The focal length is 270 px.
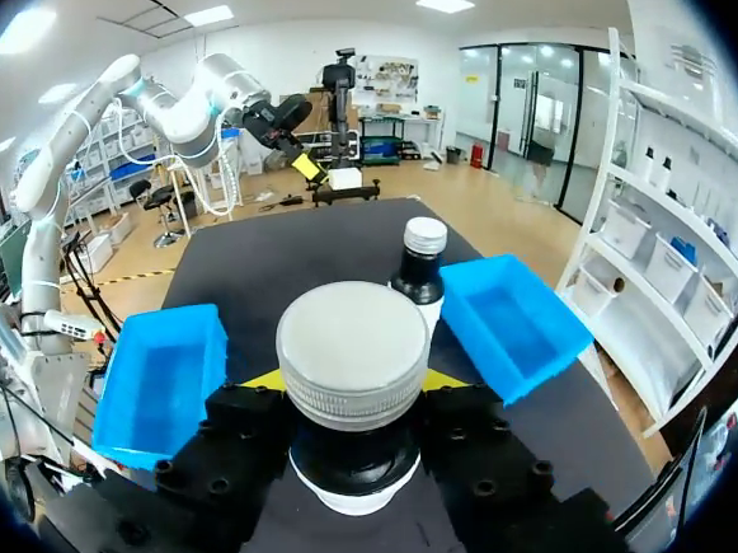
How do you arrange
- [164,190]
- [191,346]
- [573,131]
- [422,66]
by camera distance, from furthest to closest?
[422,66], [573,131], [164,190], [191,346]

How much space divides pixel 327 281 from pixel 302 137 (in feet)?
11.152

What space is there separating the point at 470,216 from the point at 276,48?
12.018 feet

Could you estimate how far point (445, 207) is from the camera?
8.616 feet

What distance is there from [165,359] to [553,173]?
4.011 meters

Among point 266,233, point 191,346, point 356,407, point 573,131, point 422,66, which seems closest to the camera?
point 356,407

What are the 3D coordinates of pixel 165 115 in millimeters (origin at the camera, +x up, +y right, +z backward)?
(310, -394, -336)

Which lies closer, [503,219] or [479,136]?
[503,219]

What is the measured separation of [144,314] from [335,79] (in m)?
2.455

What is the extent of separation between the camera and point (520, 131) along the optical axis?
308.1cm

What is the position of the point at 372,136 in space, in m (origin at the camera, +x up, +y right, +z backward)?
(2.158, 0.063, -3.762)

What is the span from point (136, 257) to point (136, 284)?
497 millimetres

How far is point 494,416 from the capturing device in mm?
71

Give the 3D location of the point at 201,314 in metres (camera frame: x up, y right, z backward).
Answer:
(-0.054, -0.232, -0.318)

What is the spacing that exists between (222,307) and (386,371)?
0.442 meters

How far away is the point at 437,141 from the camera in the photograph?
4231 millimetres

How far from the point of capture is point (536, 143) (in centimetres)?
287.5

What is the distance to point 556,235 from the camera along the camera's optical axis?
7.489 feet

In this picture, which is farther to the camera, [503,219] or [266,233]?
[503,219]

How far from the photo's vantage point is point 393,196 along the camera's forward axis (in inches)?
110.67

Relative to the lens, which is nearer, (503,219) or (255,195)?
(503,219)

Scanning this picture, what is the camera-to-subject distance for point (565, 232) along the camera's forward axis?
2.367m

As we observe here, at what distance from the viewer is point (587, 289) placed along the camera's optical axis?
1.152m
